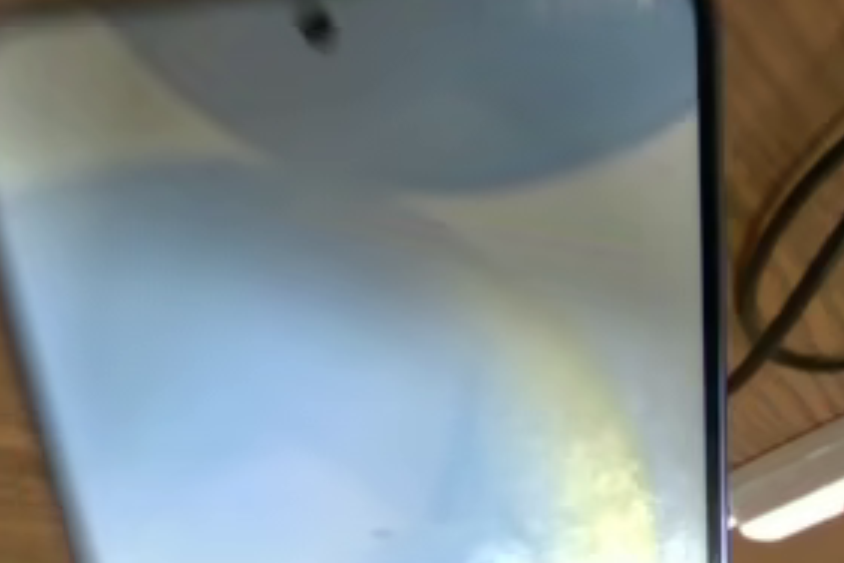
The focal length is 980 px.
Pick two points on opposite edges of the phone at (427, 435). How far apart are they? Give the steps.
True size ≈ 7.1 cm
Edge pixels: (49, 449), (722, 425)
Size in the image = √((722 − 49)² + (449 − 425)²) = 673 px
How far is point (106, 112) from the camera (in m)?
0.09
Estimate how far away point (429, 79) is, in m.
0.09
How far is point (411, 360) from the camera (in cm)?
9.8
